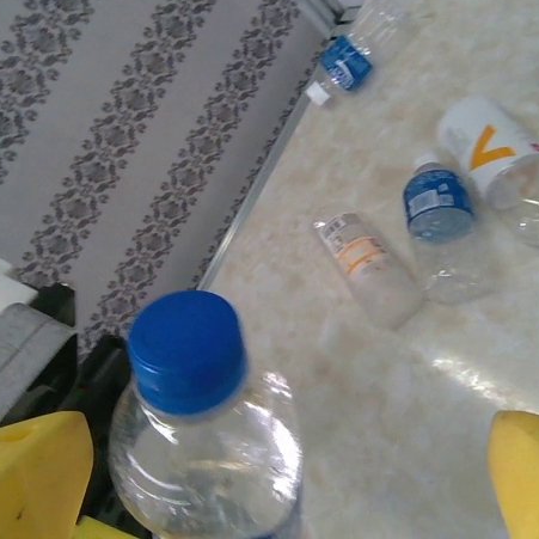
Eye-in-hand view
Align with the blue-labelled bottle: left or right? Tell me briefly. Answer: Right.
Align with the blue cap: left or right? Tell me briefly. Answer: Left.
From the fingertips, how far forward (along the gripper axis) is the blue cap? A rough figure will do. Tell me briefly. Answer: Close to 3 cm.
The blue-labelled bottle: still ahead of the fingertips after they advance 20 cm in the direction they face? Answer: Yes.
